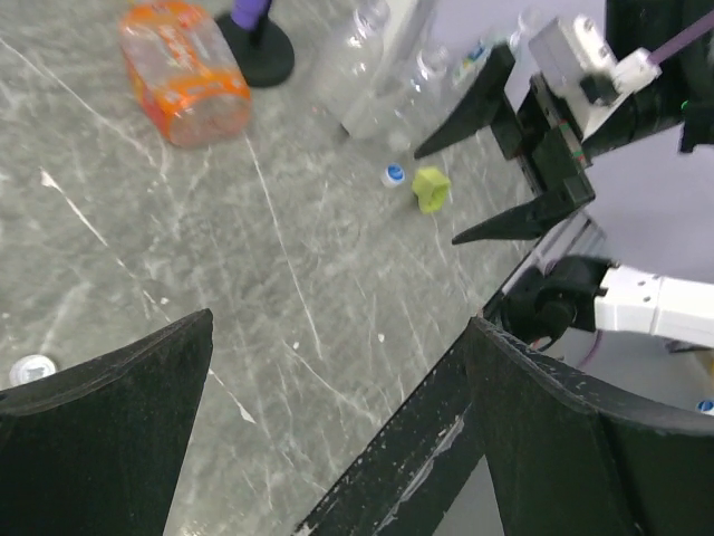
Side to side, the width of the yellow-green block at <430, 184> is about 4.8 centimetres.
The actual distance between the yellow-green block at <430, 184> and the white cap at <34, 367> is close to 47.5 centimetres.
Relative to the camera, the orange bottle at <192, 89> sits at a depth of 43.5 centimetres.
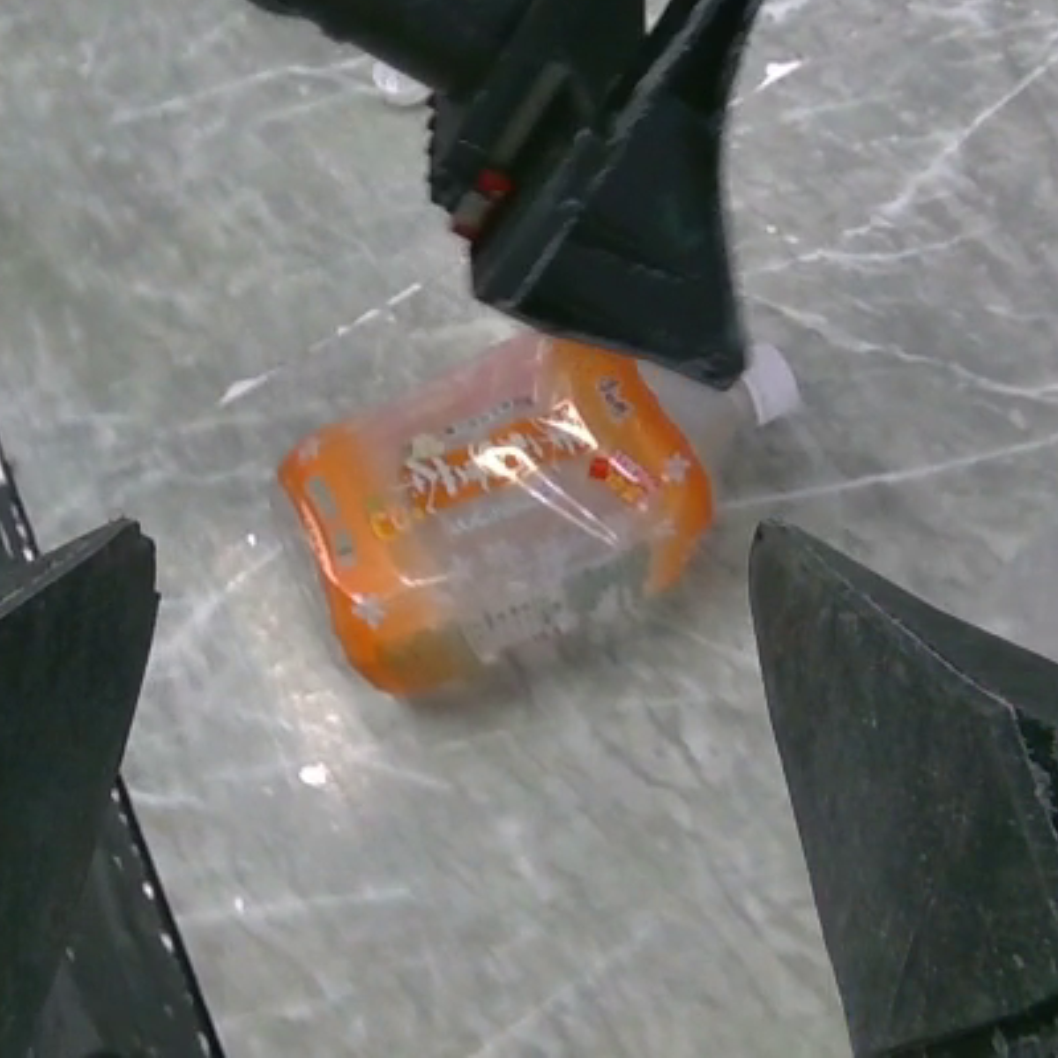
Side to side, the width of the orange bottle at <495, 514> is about 11.3 centimetres.
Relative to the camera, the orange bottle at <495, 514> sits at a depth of 36.9 centimetres.
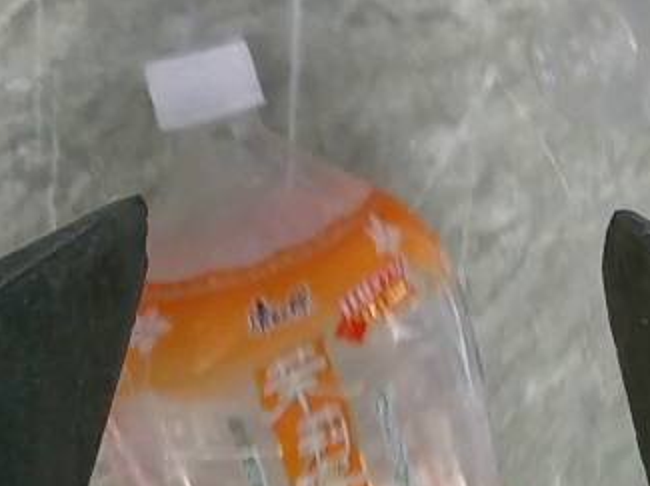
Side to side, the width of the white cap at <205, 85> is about 2.2 centimetres.
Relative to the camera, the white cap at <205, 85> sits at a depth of 25.1 centimetres.
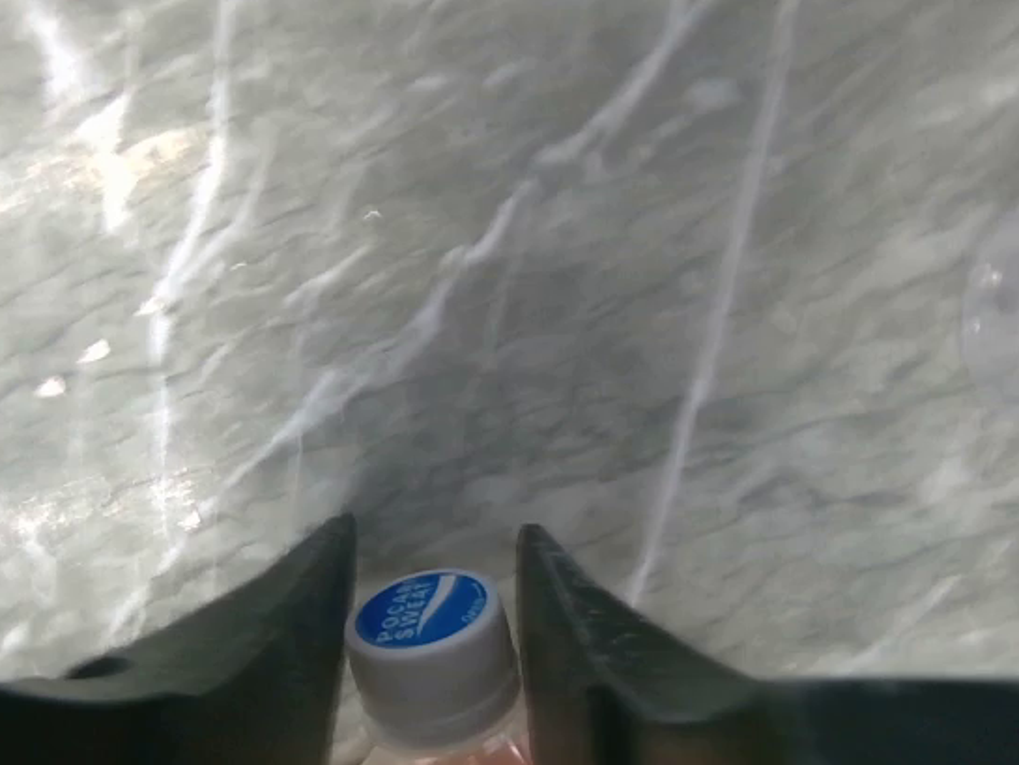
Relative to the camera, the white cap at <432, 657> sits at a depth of 11.8 centimetres.
